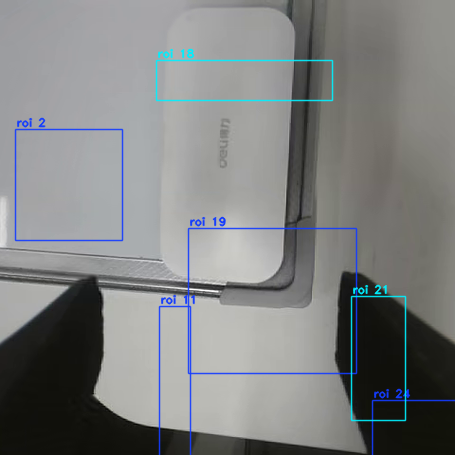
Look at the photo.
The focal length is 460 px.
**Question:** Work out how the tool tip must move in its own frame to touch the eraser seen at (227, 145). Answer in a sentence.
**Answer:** The arm brings its fingertips to the eraser seen at (227, 145) by translating the gripper 8 mm to the right, 7 mm up and 123 mm forward.

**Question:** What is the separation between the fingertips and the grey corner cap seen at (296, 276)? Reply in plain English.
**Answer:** Straight-line range from the fingertips to the grey corner cap seen at (296, 276): 126 mm.

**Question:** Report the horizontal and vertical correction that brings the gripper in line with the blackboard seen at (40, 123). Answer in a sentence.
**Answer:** The sideways and vertical offset from the gripper's axis to the blackboard seen at (40, 123) is 98 mm to the left and 8 mm up.

